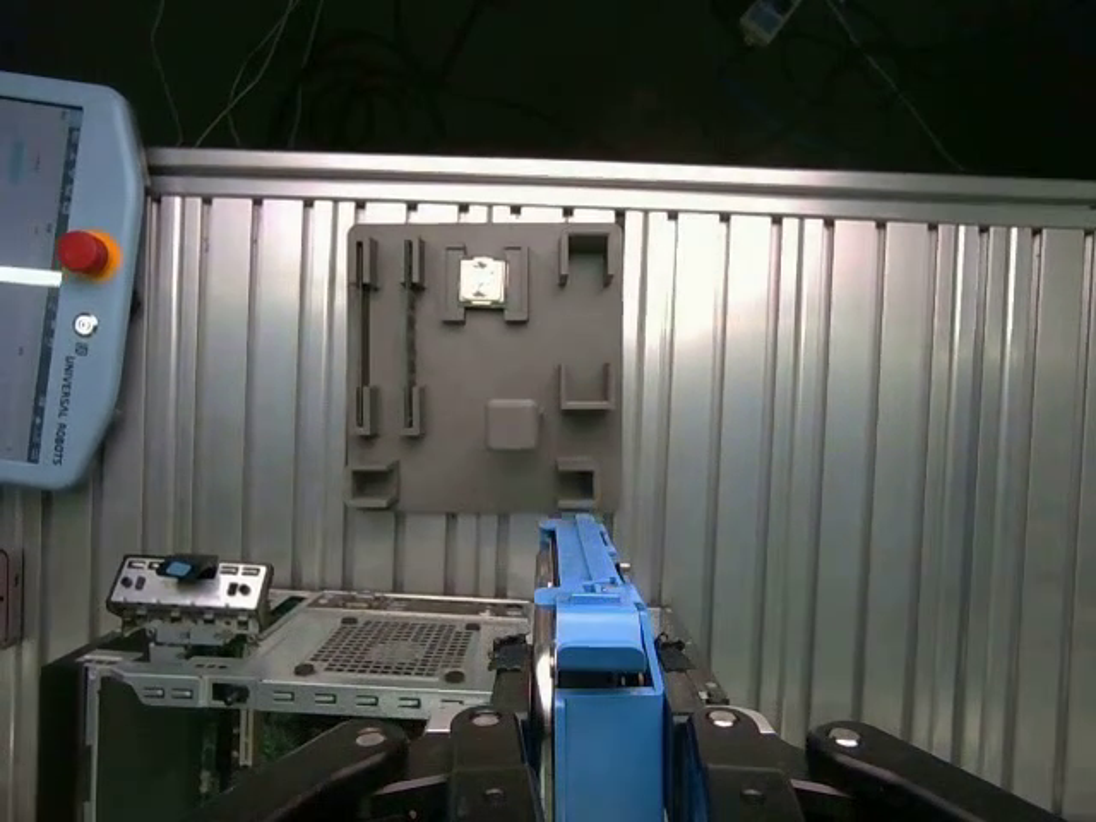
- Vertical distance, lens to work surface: 51 centimeters
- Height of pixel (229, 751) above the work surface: 2 centimeters
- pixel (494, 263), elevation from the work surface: 2 centimeters
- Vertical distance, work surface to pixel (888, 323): 0 centimeters
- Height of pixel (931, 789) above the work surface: 42 centimeters
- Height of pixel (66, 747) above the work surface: 17 centimeters
